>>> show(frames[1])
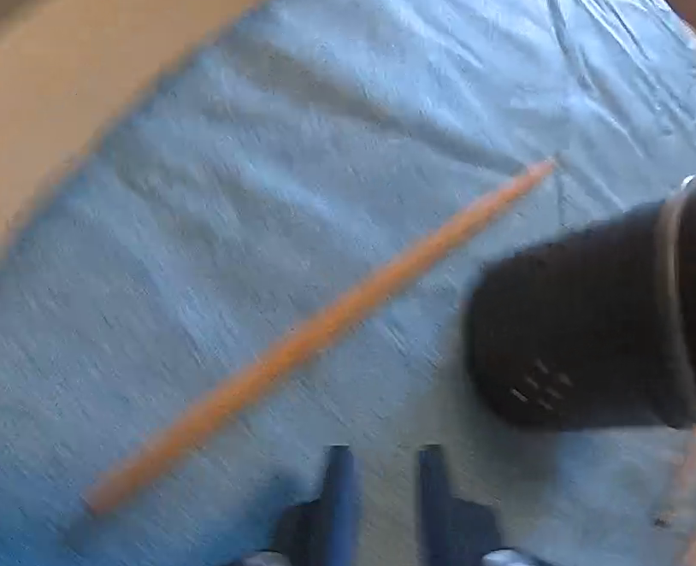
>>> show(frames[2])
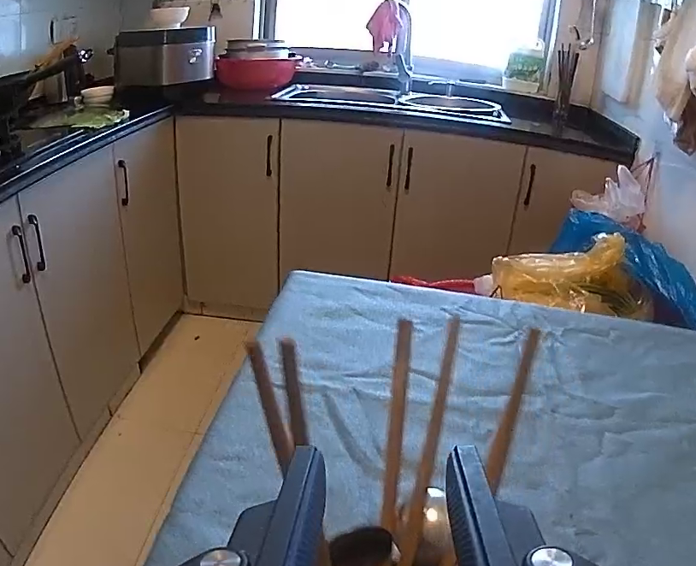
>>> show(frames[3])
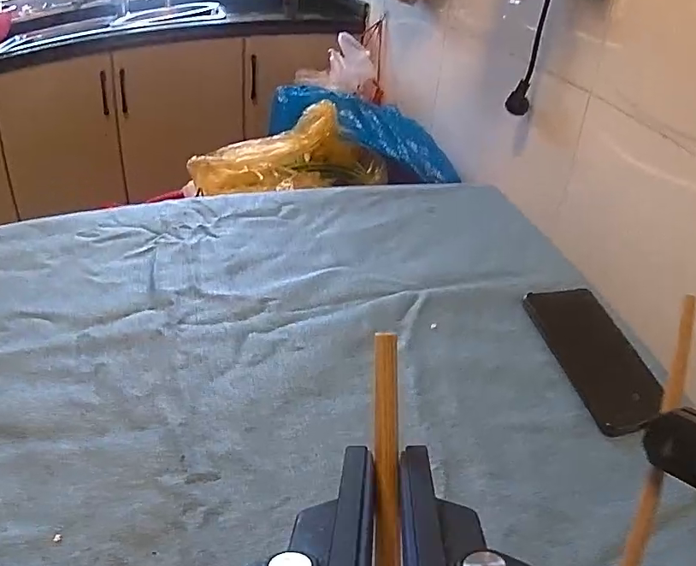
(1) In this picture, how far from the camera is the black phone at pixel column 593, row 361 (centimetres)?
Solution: 39.9 centimetres
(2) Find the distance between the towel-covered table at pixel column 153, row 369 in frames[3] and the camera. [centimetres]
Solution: 36.7 centimetres
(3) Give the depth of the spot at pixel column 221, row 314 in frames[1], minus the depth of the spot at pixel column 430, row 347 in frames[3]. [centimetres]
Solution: -25.1 centimetres
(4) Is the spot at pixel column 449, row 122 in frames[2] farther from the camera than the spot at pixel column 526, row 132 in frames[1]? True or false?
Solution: True
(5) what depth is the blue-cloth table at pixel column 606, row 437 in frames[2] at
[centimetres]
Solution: 44.9 centimetres
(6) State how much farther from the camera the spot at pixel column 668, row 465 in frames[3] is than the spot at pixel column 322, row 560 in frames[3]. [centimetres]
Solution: 5.0 centimetres
